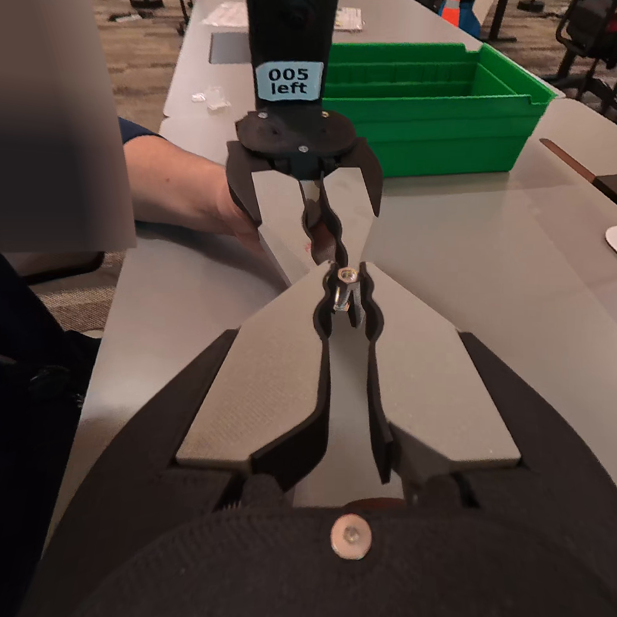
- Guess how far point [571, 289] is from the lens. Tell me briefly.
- Estimated at 0.312 m.
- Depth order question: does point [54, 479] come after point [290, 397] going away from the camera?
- yes
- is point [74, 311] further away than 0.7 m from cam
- yes
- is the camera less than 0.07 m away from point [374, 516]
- yes
